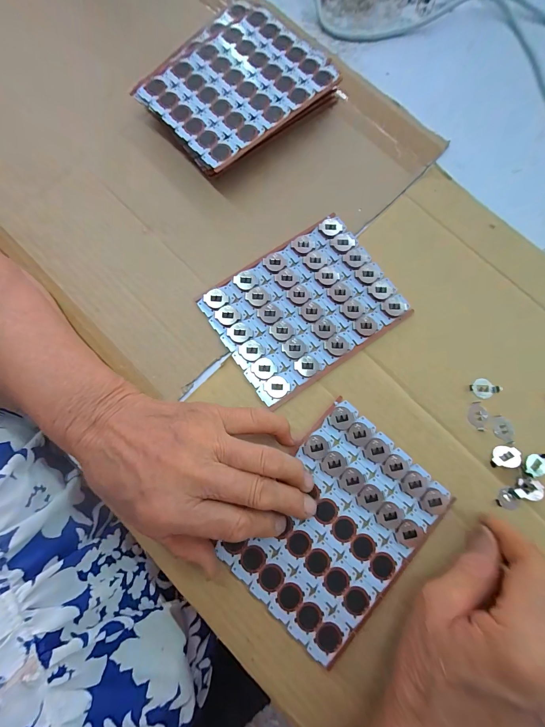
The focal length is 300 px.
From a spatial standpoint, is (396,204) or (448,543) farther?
(396,204)

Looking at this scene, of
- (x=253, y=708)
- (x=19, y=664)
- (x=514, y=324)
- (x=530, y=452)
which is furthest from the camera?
(x=253, y=708)

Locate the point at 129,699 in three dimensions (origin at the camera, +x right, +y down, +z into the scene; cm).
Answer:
(-8.7, 20.5, 18.2)

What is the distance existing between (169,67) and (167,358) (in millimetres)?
263

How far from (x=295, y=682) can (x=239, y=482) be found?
0.15 metres

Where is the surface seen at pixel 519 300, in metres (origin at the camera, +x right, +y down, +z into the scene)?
(0.220, -0.057, 0.265)

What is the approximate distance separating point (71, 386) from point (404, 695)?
26.7cm

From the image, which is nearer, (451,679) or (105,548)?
(451,679)

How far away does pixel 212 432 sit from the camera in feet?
0.61

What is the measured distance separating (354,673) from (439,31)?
619 millimetres

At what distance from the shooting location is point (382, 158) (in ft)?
0.97

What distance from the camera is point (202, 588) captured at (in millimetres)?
214

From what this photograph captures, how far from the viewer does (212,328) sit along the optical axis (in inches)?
9.82

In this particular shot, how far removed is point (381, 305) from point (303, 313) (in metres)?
0.07

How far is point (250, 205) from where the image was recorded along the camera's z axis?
0.28 m

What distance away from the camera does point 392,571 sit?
214 millimetres

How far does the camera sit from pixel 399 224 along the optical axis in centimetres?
28.1

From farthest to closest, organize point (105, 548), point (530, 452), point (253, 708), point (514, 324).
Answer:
point (253, 708)
point (514, 324)
point (530, 452)
point (105, 548)

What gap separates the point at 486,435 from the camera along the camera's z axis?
0.781 ft

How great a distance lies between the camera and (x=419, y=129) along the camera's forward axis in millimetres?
307

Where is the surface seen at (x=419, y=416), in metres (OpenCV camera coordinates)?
(0.120, 0.043, 0.242)

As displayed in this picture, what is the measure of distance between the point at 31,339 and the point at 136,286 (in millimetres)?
90
